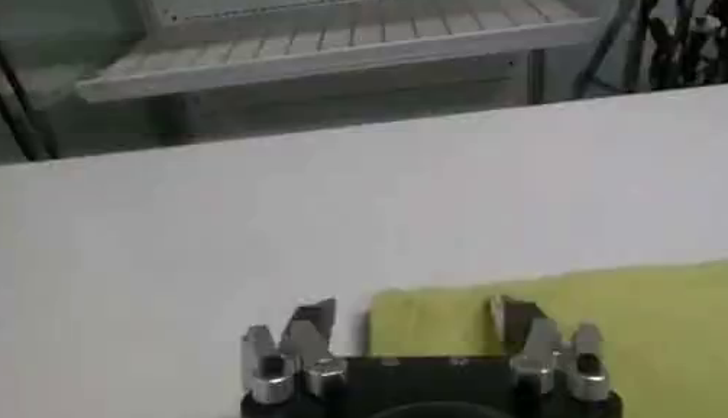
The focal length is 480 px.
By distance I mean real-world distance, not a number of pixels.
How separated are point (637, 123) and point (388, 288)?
0.247 m

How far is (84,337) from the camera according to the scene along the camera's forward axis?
247 millimetres

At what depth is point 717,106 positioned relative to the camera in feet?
1.181

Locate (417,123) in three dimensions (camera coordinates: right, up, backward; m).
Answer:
(0.045, 0.072, -0.400)

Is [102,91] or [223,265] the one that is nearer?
[223,265]

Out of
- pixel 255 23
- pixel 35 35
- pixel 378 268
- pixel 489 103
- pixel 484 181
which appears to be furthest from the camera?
pixel 489 103

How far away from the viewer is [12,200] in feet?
1.249

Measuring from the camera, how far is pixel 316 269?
267mm

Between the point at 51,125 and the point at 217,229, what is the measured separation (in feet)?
2.126

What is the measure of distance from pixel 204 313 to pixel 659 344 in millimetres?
214

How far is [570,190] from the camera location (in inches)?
11.63

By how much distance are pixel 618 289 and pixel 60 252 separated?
329 millimetres

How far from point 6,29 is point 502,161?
0.778 metres

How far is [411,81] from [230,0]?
18.19 inches

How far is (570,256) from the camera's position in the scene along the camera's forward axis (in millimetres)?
247

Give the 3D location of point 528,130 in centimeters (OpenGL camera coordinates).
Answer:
(12.8, 6.1, -36.4)

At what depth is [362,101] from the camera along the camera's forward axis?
120.0 cm

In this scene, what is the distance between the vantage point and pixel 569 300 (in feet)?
0.731

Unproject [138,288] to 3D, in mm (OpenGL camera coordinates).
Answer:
(-126, -44, -273)

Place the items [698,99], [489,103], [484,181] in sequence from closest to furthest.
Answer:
[484,181] < [698,99] < [489,103]

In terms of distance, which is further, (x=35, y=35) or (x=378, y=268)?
(x=35, y=35)

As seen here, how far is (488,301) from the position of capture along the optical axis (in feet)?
0.754

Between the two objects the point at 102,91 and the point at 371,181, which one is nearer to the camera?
the point at 371,181
